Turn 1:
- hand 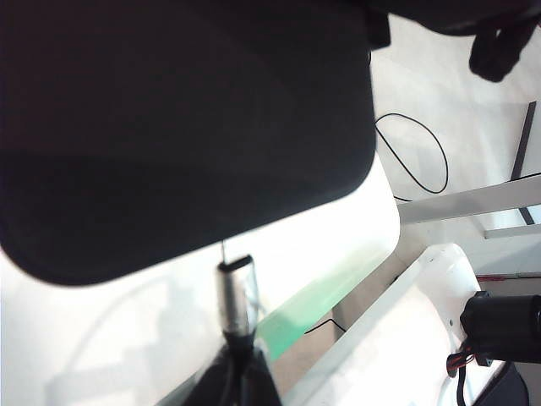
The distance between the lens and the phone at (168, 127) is 6.7cm.
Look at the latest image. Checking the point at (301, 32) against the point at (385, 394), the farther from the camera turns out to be the point at (385, 394).
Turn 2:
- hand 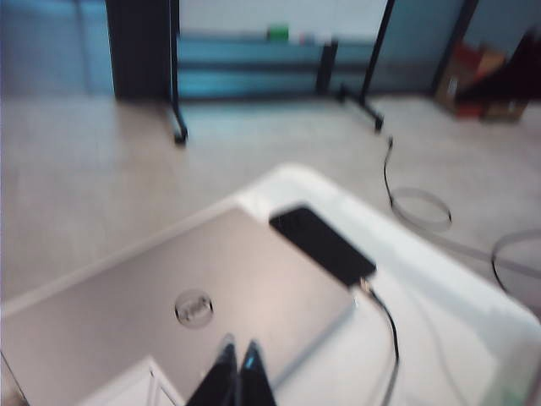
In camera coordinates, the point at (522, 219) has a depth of 194.7cm.
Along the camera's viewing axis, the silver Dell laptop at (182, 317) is 41.2cm out.
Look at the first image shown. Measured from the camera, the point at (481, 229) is 203.4cm away.
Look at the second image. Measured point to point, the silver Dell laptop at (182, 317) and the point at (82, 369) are 10.1cm apart.
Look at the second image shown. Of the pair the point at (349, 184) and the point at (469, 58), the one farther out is the point at (469, 58).
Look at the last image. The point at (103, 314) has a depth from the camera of 40.1cm.
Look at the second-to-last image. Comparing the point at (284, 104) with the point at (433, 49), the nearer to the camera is the point at (284, 104).
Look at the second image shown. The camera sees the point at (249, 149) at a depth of 212.0cm.
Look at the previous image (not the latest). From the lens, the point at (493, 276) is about 126.6cm away.
